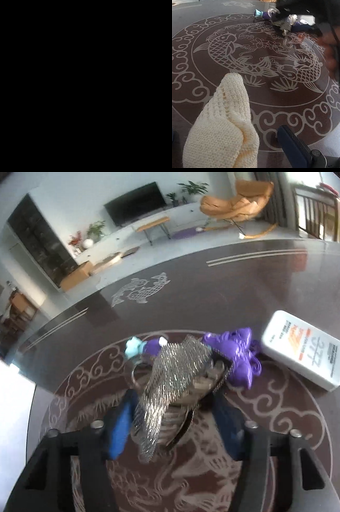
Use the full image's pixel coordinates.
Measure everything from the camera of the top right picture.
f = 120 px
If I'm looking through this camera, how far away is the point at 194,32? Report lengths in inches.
8.3
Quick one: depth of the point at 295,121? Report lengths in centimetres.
13.3
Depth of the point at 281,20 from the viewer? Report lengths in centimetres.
21.8
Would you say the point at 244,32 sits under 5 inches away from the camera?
No
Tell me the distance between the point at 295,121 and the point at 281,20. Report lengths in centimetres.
18.4
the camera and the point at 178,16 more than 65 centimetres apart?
No
